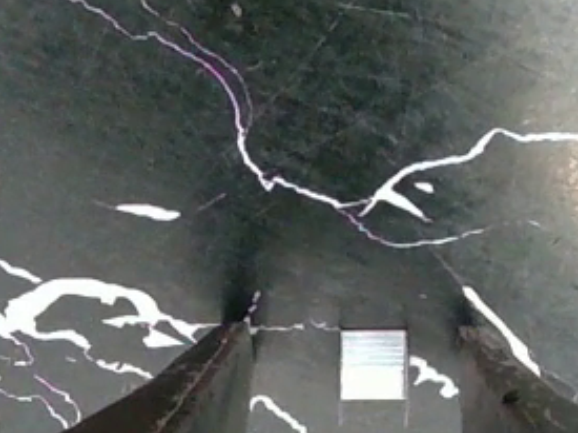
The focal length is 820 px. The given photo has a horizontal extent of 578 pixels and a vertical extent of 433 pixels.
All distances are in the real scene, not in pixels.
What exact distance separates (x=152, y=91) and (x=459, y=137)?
0.05m

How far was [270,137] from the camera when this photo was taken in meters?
0.13

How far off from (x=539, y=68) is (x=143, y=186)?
2.61 inches

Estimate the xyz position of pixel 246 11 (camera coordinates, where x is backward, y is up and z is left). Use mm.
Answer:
(-123, 30, 6)

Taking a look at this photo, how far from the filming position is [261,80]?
0.13 meters

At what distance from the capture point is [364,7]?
0.396 ft

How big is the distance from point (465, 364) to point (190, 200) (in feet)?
0.18

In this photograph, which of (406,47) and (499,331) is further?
(499,331)

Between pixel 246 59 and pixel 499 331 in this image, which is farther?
pixel 499 331

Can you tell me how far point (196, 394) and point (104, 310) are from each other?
0.162 ft

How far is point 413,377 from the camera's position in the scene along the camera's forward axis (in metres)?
0.15

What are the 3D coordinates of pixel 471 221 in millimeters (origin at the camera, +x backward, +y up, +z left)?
(-137, -1, -31)

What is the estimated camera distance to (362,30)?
0.12 meters

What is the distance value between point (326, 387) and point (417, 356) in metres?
0.02

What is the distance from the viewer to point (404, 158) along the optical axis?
0.13 m

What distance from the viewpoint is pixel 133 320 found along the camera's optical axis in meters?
0.15

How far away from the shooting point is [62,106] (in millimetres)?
132

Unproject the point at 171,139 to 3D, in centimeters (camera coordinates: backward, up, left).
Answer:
(-13.4, 1.2, 1.9)

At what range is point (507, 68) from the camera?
12.3 centimetres

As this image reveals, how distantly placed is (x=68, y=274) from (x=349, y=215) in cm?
5.1
